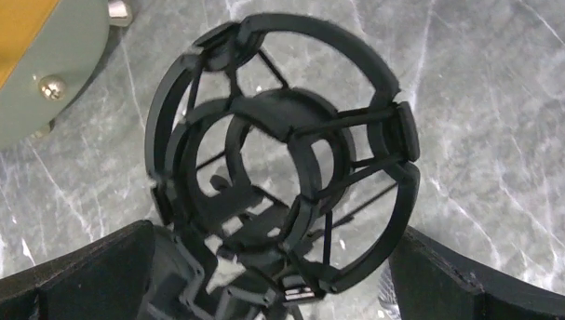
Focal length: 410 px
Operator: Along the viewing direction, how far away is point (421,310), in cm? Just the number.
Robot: 10.9
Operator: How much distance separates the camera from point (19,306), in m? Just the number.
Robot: 0.074
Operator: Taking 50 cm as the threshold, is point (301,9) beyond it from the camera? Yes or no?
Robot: No.
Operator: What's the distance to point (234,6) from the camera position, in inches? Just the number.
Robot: 14.4
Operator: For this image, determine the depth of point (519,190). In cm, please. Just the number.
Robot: 29.8
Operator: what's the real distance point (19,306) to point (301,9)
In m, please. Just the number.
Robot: 0.319
